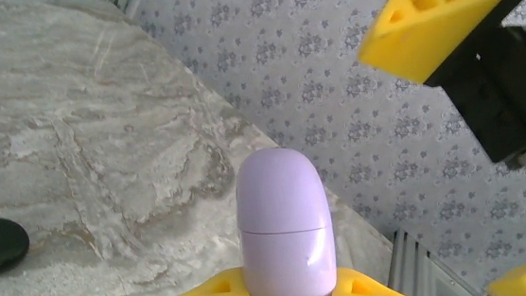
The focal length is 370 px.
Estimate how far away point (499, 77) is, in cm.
17.9
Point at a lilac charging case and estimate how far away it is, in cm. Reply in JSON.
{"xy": [284, 218], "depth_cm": 7.5}
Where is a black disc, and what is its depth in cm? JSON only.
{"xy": [2, 240], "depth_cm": 29.3}
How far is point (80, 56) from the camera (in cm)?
53.9
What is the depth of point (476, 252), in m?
0.71
